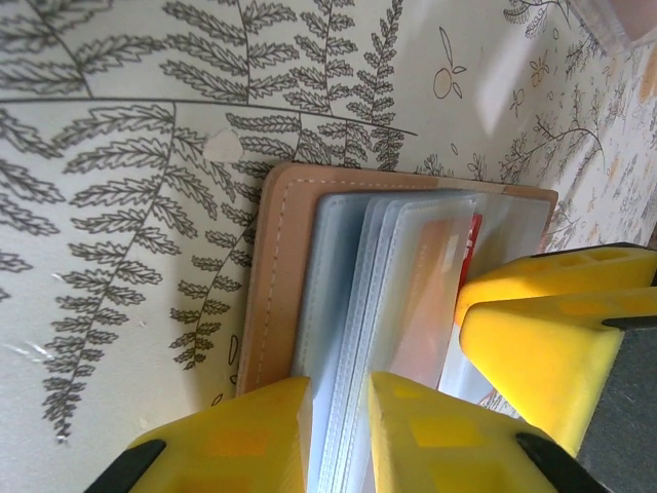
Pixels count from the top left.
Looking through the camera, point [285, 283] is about 8.1 cm away.
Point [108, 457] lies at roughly 7.2 cm from the camera.
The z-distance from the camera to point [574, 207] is 23.8 cm.
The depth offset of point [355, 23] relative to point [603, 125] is -14.6 cm.
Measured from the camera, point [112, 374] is 6.7 cm away.
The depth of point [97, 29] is 5.2 cm.
